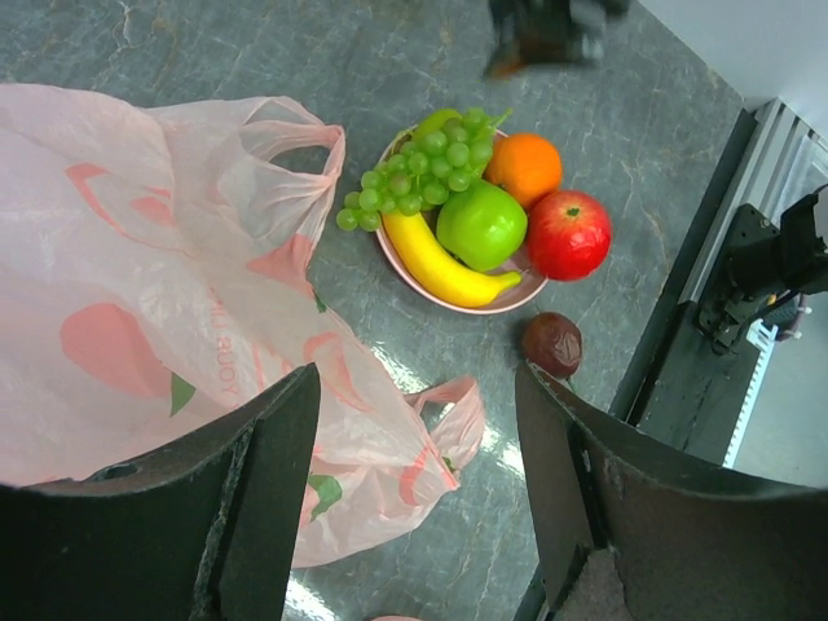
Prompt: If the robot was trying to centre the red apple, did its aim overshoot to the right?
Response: No.

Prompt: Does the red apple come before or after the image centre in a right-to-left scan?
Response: Before.

